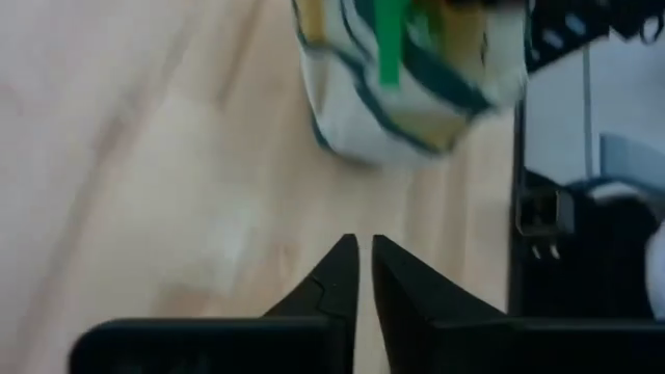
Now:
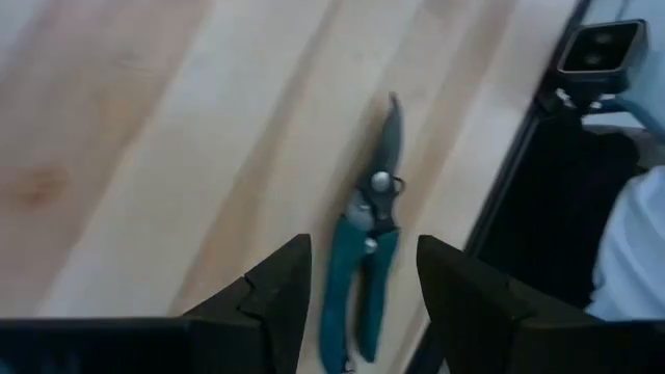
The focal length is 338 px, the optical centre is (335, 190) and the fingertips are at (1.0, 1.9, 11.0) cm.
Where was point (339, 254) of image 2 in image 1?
out of view
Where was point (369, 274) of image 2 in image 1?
out of view
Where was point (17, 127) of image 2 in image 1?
out of view
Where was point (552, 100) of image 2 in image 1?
[524, 252]
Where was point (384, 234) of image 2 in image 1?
out of view
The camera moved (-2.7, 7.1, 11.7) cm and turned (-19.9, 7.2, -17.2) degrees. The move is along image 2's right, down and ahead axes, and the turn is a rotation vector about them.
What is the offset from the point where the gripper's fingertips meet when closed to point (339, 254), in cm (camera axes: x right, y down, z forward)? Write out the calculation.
Match in image 1: out of view, so can't triangulate
Depth by eye ≈ 19.0 cm
Right of the camera = (x - centre x) × depth / focal length = (339 - 335) × 19.0 / 338 = 0.2 cm
Down from the camera = (y - centre y) × depth / focal length = (254 - 190) × 19.0 / 338 = 3.6 cm
From the fingertips = (right, down, depth) - fingertips = (0.2, 3.6, 19.0) - (1.0, 1.9, 11.0) = (-0.8, 1.7, 8.0) cm
Between the fingers? no
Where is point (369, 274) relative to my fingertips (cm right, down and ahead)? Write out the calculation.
Match in image 1: out of view, so can't triangulate
Depth by eye ≈ 21.3 cm
Right of the camera = (x - centre x) × depth / focal length = (369 - 335) × 21.3 / 338 = 2.1 cm
Down from the camera = (y - centre y) × depth / focal length = (274 - 190) × 21.3 / 338 = 5.3 cm
From the fingertips = (right, down, depth) - fingertips = (2.1, 5.3, 21.3) - (1.0, 1.9, 11.0) = (1.1, 3.4, 10.3) cm
Between the fingers? no
